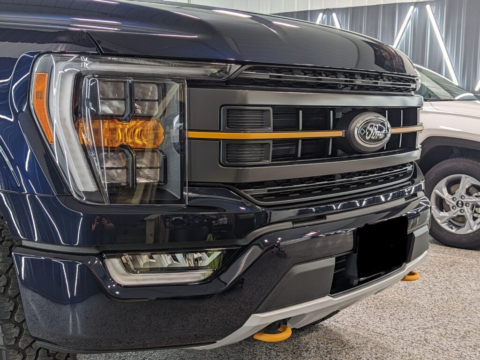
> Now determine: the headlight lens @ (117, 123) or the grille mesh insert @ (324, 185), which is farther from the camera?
the grille mesh insert
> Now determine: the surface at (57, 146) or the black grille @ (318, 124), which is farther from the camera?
the black grille @ (318, 124)
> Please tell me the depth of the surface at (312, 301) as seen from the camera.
212.3 cm
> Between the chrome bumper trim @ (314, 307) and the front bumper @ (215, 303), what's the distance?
33.8 cm
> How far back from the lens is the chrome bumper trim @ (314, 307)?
213.9 cm
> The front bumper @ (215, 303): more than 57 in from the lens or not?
yes
